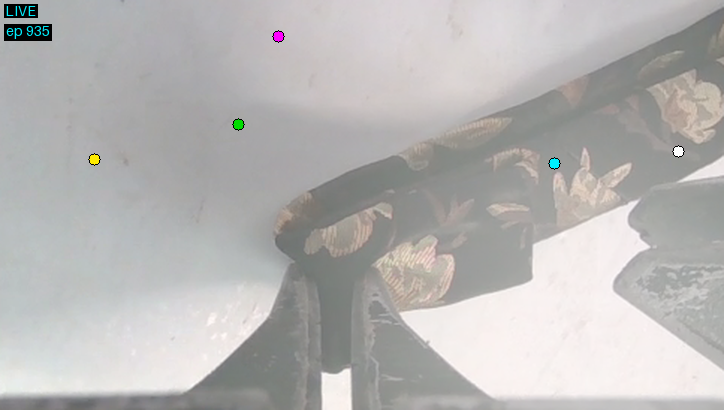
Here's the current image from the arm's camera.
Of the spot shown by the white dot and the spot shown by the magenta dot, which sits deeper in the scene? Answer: The spot shown by the white dot.
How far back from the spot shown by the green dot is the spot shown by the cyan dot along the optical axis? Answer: About 4.0 centimeters.
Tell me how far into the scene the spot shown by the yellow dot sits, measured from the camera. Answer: About 12.2 centimeters.
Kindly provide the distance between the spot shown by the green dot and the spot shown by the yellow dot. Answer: About 2.9 centimeters.
